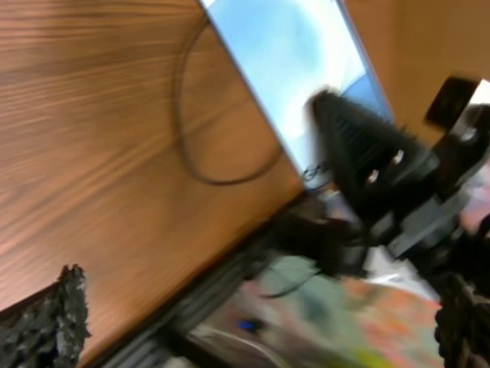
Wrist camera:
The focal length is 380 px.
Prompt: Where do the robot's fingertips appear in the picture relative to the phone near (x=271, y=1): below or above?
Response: Below.

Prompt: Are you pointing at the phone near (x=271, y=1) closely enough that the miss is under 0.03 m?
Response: No.

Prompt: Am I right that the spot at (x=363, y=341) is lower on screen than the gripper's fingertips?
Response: Yes.

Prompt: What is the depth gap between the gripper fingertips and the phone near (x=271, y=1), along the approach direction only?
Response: Around 17.0 cm.

